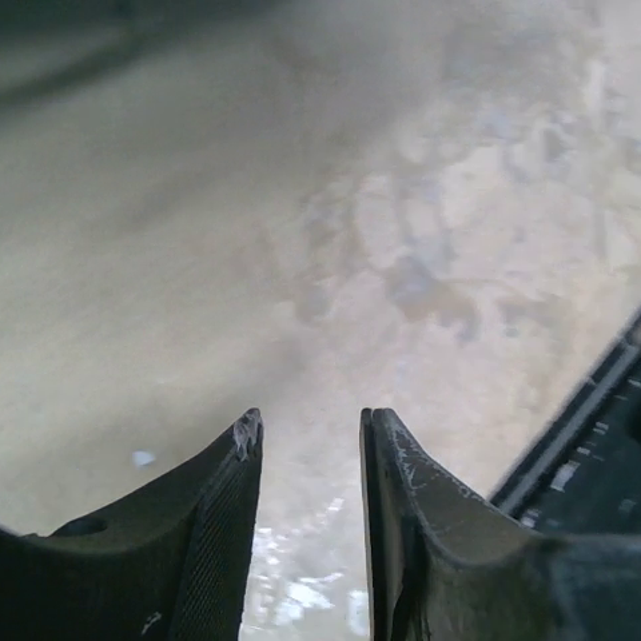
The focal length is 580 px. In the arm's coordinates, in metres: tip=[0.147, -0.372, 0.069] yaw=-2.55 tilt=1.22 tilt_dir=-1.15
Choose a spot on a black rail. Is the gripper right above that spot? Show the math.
Black rail: pixel (610, 390)
Spot straight below the gripper: (264, 449)
Error right in the image ≈ 0.166 m
Error up in the image ≈ 0.035 m
Image right, in the arm's axes = (cos(yaw), sin(yaw)) = (cos(-2.55), sin(-2.55)) = (-0.830, -0.558)
Image up, in the arm's axes = (-sin(yaw), cos(yaw)) = (0.558, -0.830)
Move = error right · image right + error up · image up = 0.166 · (-0.830, -0.558) + 0.035 · (0.558, -0.830) = (-0.118, -0.122) m
New position = tip + move = (0.147, -0.372) + (-0.118, -0.122) = (0.029, -0.494) m
Length of the move = √((-0.118)² + (-0.122)²) = 0.170 m
Lined up (within 0.02 m)? 0.170 ≥ 0.02, so no
